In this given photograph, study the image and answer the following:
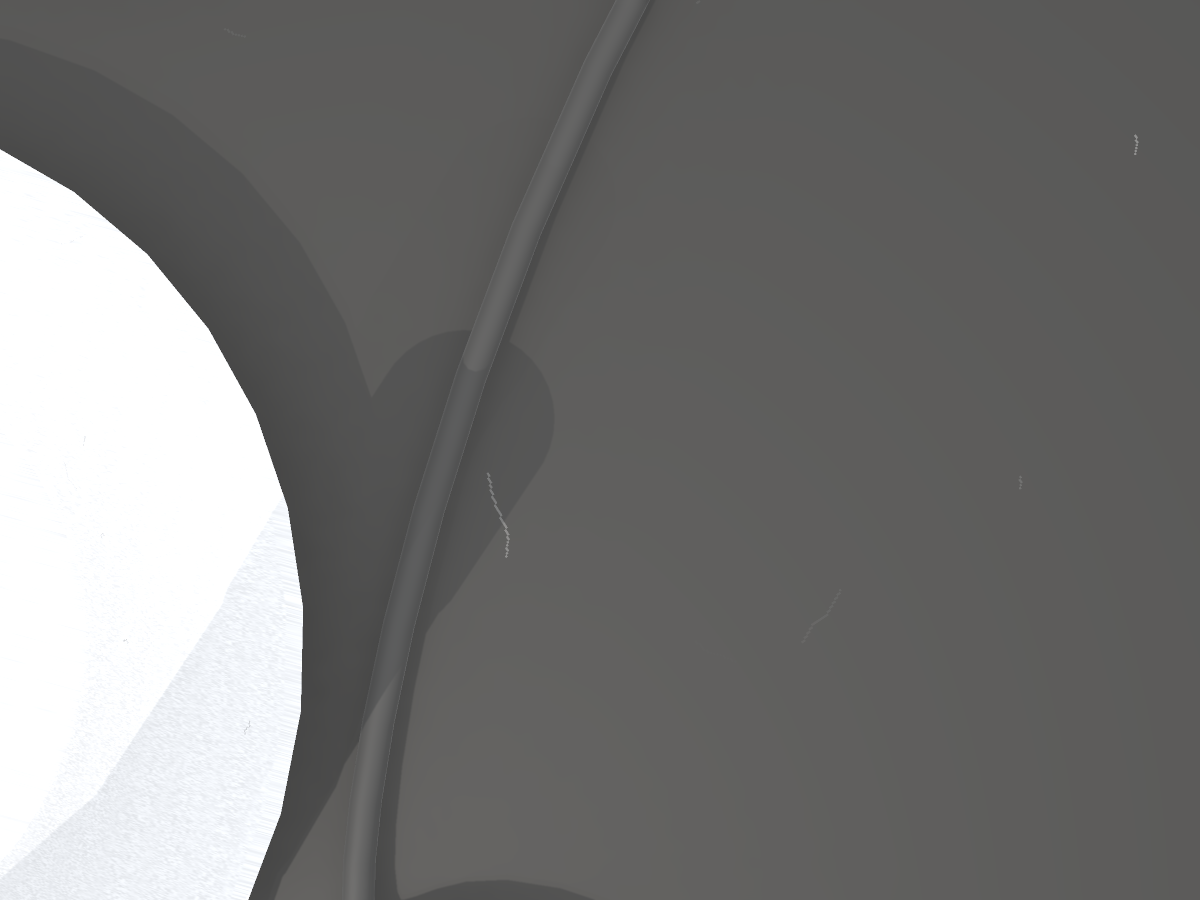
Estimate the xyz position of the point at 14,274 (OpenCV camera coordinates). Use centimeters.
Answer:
(-11.8, -3.5, 23.5)

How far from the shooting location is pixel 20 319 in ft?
0.774

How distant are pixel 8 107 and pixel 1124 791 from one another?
0.275 m

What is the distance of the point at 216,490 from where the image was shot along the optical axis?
22.9cm

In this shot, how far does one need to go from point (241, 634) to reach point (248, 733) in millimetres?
19

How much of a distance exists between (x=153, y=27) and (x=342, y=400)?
9.1 centimetres

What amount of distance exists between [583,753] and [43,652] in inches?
4.39

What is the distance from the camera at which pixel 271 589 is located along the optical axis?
22.6cm

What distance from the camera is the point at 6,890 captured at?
9.11 inches

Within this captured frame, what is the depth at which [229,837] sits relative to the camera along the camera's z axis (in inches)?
8.75

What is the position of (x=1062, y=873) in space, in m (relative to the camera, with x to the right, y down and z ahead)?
(0.094, 0.086, 0.237)

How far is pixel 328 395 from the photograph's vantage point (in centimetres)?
24.6

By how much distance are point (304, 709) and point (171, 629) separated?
0.103ft

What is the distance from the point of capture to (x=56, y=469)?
23.9 cm

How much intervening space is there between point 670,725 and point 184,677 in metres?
0.097

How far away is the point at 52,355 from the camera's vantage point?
0.235m

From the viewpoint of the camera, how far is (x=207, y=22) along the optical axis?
9.94 inches

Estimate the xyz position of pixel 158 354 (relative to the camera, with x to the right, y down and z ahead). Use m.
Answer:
(-0.087, -0.019, 0.231)
